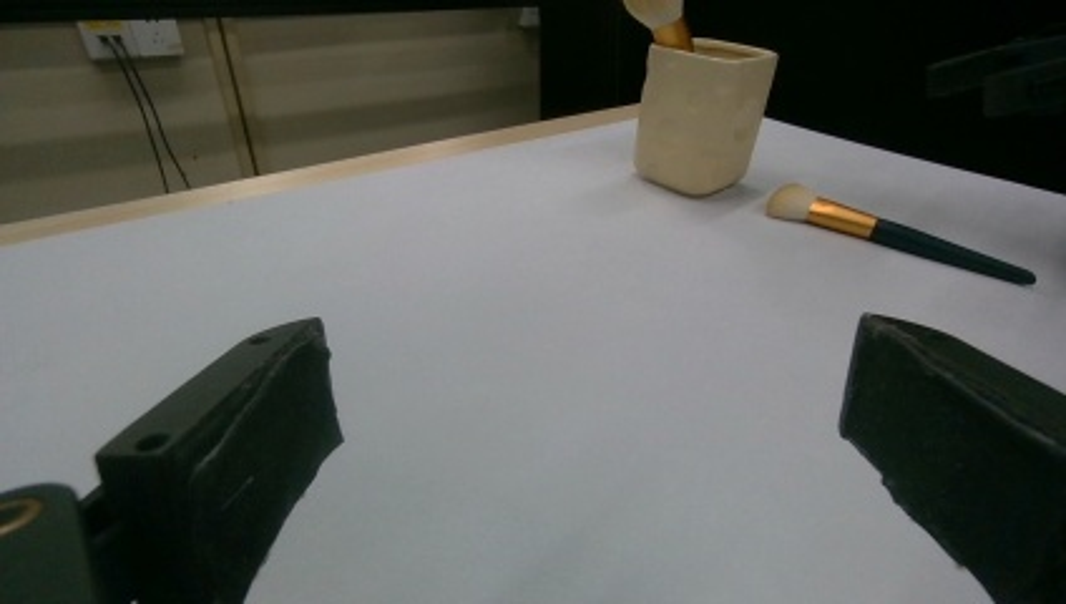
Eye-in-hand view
1. Laying a cloth over one half of the frame, left or right, which half leaves the cup covered? Answer in JSON.
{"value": "right"}
2. Would someone who claims the cup lies right of the image centre be mistaken? Answer in JSON.
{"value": "no"}
